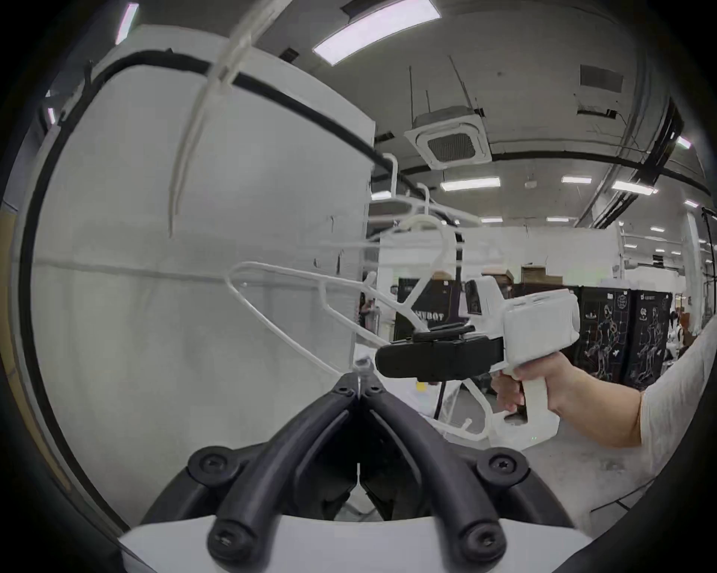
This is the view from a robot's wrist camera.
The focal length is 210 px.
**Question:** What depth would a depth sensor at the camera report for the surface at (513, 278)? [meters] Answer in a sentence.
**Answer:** I'd say 2.20 m.

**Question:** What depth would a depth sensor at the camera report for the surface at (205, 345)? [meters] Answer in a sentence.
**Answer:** I'd say 0.40 m.

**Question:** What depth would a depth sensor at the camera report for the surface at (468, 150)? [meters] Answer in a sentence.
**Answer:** I'd say 2.43 m.

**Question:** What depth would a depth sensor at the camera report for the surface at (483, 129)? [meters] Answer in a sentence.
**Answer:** I'd say 1.95 m.

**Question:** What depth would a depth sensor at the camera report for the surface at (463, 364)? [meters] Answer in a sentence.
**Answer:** I'd say 0.16 m.

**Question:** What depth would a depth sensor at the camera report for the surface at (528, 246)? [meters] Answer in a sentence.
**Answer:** I'd say 4.11 m.

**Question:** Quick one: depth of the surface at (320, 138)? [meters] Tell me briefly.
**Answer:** Depth: 0.61 m.

